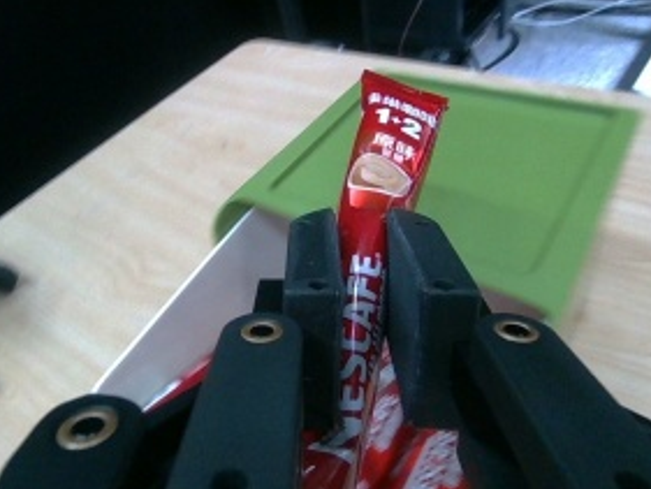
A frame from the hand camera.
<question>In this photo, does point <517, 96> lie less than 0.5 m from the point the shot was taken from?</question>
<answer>Yes.</answer>
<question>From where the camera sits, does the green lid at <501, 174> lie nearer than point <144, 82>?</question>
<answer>Yes.</answer>
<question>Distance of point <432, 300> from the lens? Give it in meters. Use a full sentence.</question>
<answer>Point <432, 300> is at a depth of 0.074 m.</answer>
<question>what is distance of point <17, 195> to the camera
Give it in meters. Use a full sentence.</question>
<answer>From the viewpoint of this photo, point <17, 195> is 1.055 m away.</answer>
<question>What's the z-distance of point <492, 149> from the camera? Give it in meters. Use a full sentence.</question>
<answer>The range from the camera to point <492, 149> is 0.225 m.</answer>
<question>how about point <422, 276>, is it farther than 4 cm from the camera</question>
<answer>Yes.</answer>
